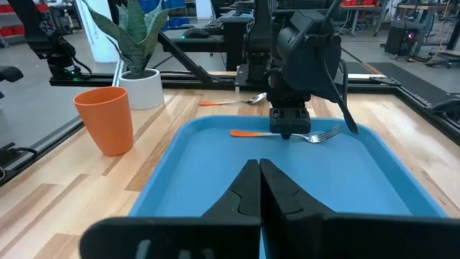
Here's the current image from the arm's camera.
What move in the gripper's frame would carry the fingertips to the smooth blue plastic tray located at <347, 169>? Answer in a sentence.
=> It's 167 mm right, 124 mm down and 221 mm forward in the gripper's frame.
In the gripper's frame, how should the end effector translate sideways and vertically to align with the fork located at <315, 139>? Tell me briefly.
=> Go 142 mm right and 107 mm down.
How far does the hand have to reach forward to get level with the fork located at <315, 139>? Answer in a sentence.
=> The axial distance from the jaws to the fork located at <315, 139> is 304 mm.
